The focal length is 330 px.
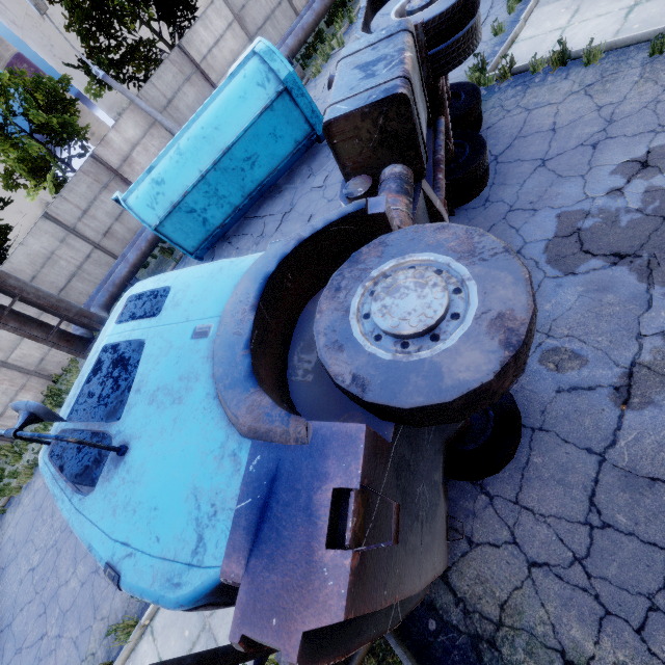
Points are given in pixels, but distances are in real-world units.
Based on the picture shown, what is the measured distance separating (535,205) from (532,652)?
528cm

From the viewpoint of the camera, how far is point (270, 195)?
10.6m

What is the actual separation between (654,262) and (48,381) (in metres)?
19.1

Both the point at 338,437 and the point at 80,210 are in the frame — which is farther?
the point at 80,210

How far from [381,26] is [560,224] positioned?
135 inches

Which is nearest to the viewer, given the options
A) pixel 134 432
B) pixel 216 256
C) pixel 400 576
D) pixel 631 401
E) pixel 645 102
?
pixel 400 576

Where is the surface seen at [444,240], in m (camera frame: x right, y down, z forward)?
(0.69, -0.57, 2.05)

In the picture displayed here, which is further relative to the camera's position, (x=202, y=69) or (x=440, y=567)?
(x=202, y=69)

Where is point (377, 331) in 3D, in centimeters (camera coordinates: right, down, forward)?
(27, 0, 197)

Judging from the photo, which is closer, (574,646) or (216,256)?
(574,646)

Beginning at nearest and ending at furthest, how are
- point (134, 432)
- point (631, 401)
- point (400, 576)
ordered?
point (400, 576)
point (134, 432)
point (631, 401)

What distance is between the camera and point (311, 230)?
2.43m

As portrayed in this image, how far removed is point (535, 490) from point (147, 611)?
623cm

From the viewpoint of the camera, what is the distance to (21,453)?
40.8 ft

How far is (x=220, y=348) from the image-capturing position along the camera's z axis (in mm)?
2219

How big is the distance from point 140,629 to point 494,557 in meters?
5.77

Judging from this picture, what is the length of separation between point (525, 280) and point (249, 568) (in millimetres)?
1929

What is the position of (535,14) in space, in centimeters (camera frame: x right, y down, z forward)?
(434, -680, 710)

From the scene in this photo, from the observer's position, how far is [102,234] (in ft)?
45.1

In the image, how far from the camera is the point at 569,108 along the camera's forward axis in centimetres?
542

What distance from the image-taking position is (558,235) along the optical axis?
4535 millimetres

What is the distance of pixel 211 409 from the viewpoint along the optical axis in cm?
207

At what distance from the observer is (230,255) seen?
10.2m
